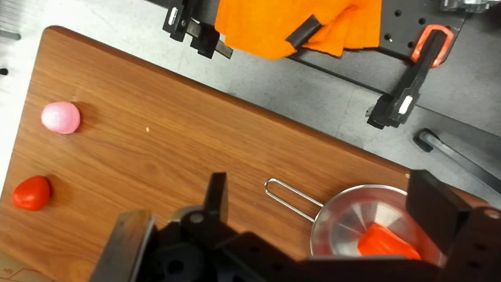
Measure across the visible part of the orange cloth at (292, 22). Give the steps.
Real span ≈ 18.0 cm
Opposite edges: (215, 22), (380, 22)
Span in the image = 380 − 215 = 165 px
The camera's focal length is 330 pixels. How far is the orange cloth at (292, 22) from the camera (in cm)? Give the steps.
Distance from the camera = focal length × real span ÷ span in the image = 330 × 18.0 ÷ 165 = 36.0 cm
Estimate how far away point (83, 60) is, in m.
0.440
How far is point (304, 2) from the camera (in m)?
0.340
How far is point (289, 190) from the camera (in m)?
0.399
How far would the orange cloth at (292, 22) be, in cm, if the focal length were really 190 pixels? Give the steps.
Distance from the camera = focal length × real span ÷ span in the image = 190 × 18.0 ÷ 165 = 20.7 cm
